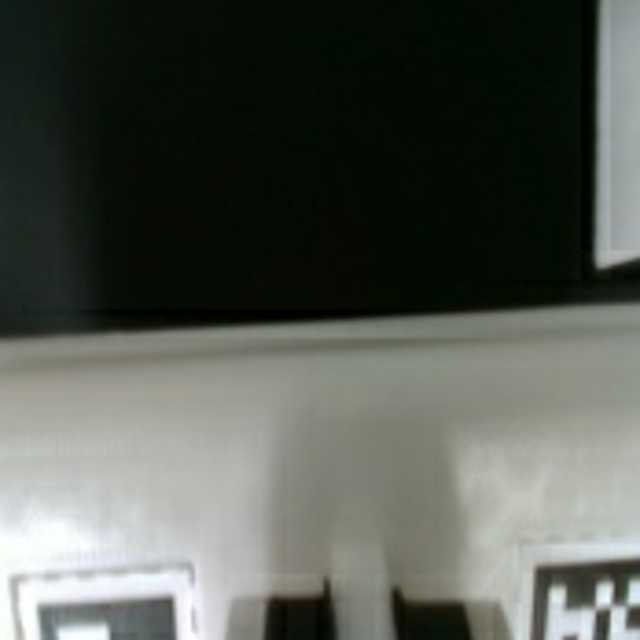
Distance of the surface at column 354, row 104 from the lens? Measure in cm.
About 11 cm.
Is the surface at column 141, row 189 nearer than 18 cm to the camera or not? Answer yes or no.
Yes.
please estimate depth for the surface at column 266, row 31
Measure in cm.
About 11 cm.
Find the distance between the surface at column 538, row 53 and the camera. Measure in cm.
About 11 cm.
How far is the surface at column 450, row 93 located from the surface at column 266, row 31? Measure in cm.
About 4 cm.
